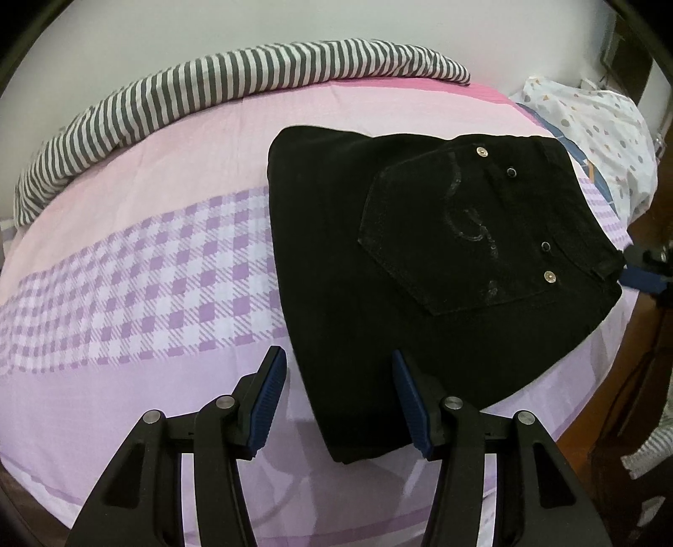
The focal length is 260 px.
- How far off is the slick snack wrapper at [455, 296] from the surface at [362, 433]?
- I don't see any slick snack wrapper in this image.
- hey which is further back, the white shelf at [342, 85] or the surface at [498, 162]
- I'd need a view that shows the white shelf, and this one doesn't.
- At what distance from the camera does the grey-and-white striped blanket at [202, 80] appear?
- approx. 251 millimetres
